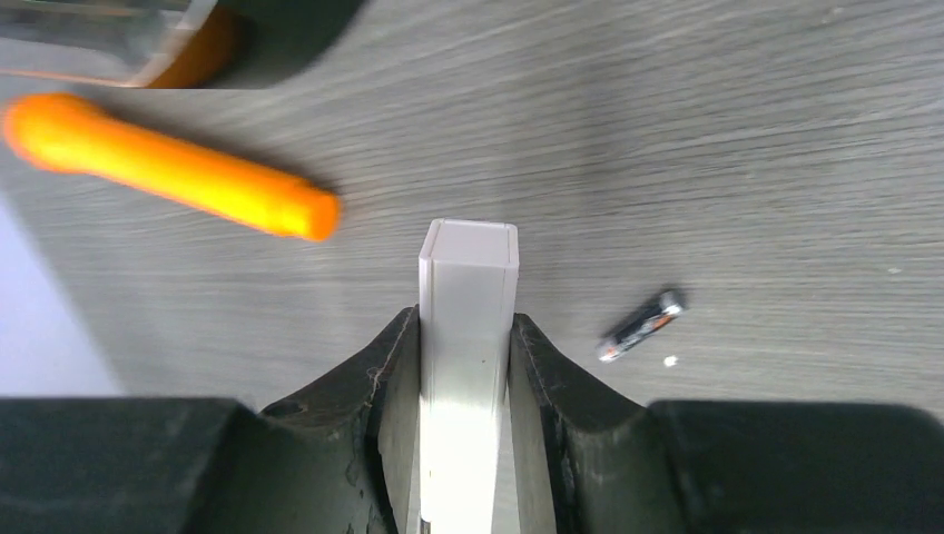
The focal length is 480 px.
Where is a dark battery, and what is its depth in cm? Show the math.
Position in the image: (637, 325)
Endpoints: (598, 354), (685, 292)
Size in the image = √((685 - 598)² + (354 - 292)²) = 107 px
Physical size ≈ 4.5 cm
Distance from the camera = focal length · physical size / size in the image = 480 · 4.5 / 107 = 20.2 cm
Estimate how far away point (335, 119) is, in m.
0.231
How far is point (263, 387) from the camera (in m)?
0.380
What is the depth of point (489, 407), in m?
0.139
